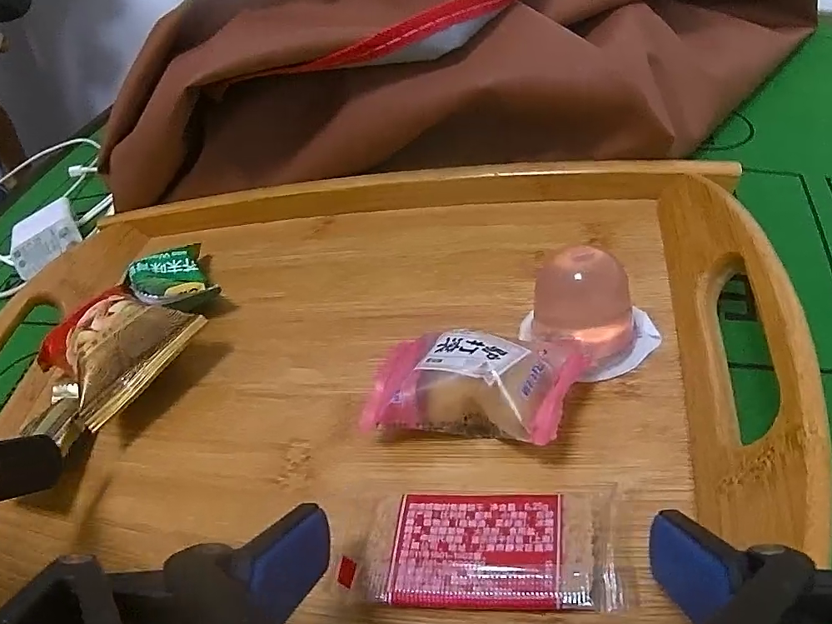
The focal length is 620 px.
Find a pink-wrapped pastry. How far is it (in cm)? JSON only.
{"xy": [476, 387], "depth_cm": 18.9}
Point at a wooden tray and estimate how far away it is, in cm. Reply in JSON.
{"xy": [351, 200], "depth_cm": 30.9}
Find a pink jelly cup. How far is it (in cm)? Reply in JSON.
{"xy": [585, 304], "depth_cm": 20.7}
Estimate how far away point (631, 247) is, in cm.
26.4
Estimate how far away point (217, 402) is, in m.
0.231
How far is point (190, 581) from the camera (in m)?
0.080
